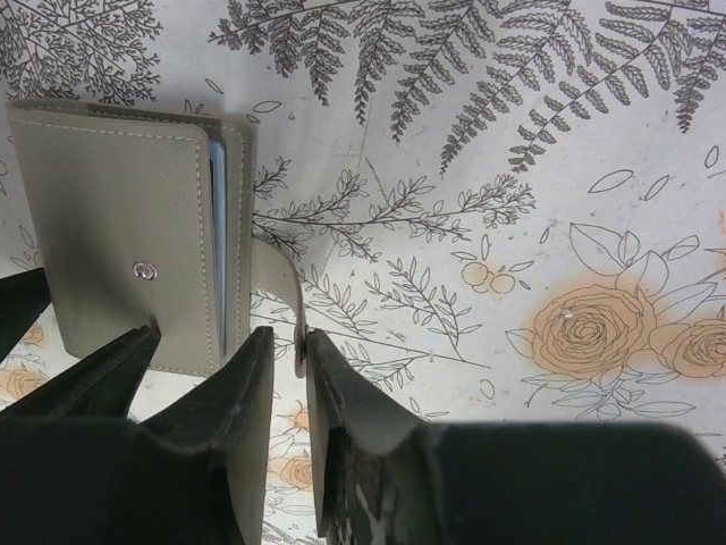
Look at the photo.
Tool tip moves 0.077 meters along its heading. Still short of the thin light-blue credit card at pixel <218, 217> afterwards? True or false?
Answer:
false
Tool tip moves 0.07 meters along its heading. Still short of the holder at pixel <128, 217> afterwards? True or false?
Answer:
false
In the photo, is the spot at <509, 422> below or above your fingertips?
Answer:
below
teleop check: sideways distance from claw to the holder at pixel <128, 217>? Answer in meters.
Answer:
left: 0.054 meters
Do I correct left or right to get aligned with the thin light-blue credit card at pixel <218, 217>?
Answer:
left
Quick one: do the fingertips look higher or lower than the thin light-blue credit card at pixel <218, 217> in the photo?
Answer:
lower
